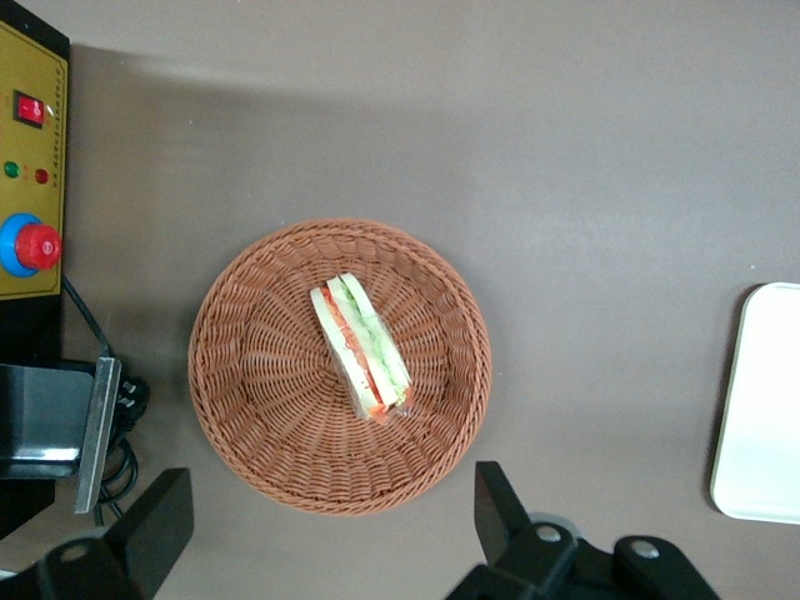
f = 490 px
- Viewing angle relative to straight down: 4 degrees
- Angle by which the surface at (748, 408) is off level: 2 degrees
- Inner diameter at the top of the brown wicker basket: 27.2 centimeters
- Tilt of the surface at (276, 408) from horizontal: 4 degrees
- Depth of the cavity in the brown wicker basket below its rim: 4.5 centimeters
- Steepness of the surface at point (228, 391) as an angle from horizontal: 63 degrees
